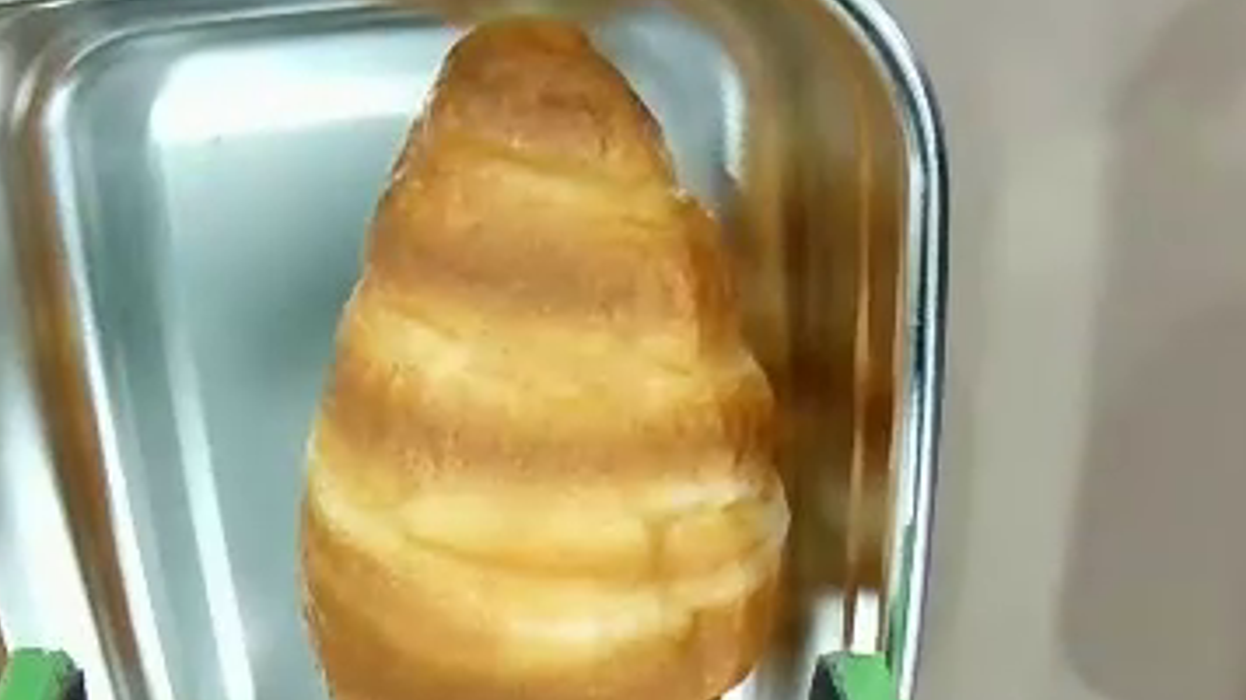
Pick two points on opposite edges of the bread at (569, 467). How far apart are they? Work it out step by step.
Physical span ≈ 6.2 cm
Endpoints: (311, 494), (777, 446)
Span in the image = √((777 − 311)² + (494 − 446)²) = 468 px
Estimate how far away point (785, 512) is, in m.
0.172
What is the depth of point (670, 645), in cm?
15.7
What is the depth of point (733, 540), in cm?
15.9
